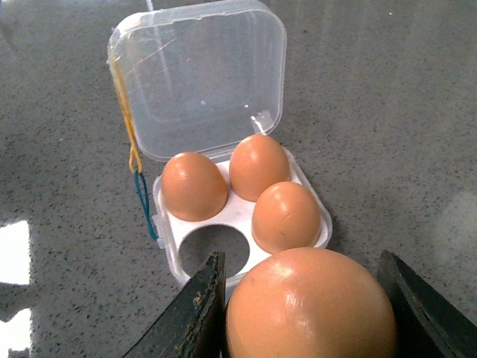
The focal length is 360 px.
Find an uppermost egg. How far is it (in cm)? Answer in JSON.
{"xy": [258, 164], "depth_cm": 23.9}
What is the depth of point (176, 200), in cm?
22.9
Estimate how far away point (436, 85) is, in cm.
41.1
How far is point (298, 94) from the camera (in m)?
0.402
